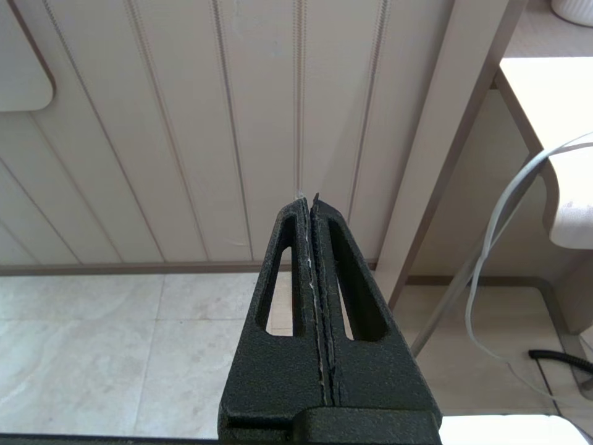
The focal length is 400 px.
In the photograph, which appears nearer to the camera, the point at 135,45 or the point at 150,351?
the point at 135,45

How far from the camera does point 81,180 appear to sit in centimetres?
78.6

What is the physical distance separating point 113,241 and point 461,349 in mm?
862

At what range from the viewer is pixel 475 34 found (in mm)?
463

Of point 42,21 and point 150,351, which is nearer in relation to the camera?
point 42,21

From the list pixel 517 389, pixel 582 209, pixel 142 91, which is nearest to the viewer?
pixel 582 209

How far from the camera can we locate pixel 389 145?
2.475 ft

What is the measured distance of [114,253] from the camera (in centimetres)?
98.1

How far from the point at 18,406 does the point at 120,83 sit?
753 mm

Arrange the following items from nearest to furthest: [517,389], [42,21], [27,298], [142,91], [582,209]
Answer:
[582,209], [42,21], [142,91], [517,389], [27,298]

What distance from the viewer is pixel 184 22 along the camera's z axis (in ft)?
1.856

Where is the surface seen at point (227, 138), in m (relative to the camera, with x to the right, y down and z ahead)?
(-0.127, -0.153, 0.728)

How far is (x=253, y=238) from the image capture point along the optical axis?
96.0cm

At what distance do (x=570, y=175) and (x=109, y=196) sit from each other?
790 mm

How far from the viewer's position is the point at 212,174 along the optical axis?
79.7cm

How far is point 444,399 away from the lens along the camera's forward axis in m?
0.877

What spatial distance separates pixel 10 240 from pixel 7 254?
7.3 cm

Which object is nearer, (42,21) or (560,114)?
(560,114)

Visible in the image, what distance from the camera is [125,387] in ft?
2.849

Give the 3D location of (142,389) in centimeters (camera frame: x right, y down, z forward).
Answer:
(-34.5, 37.4, 86.7)

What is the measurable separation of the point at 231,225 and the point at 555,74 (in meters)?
0.667

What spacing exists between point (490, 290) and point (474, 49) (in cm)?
73.3

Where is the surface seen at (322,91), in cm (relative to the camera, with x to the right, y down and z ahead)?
(4.1, -21.5, 66.3)
